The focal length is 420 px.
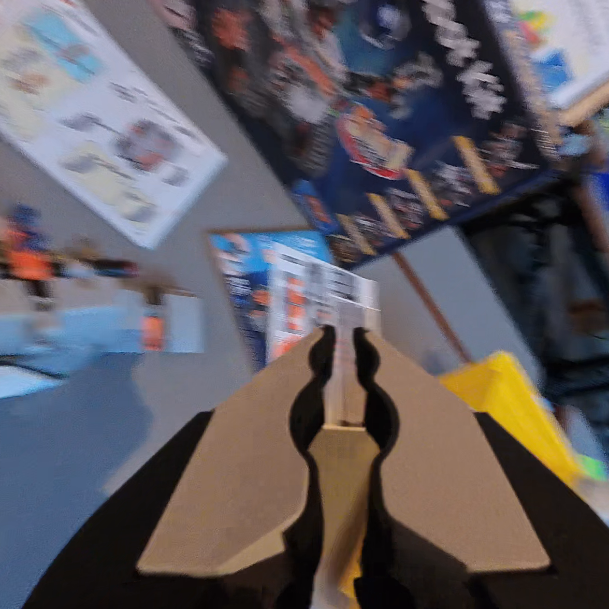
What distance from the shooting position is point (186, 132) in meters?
0.39

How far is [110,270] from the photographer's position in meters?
0.20

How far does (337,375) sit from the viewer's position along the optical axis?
404 mm

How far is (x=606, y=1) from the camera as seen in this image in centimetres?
36.0

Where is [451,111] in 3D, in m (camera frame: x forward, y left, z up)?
(0.311, -0.107, 0.132)

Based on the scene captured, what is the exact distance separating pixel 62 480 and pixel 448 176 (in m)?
0.34

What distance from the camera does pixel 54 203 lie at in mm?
305

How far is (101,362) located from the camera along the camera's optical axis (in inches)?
11.28

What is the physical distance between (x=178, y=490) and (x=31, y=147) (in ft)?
0.99

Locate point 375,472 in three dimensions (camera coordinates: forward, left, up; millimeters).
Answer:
(76, -14, -33)

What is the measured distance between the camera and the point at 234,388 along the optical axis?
33.6 cm

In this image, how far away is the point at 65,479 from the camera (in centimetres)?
25.2

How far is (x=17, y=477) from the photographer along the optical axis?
24.1 centimetres

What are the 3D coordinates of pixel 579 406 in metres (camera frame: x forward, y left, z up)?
(2.360, -1.726, -0.647)
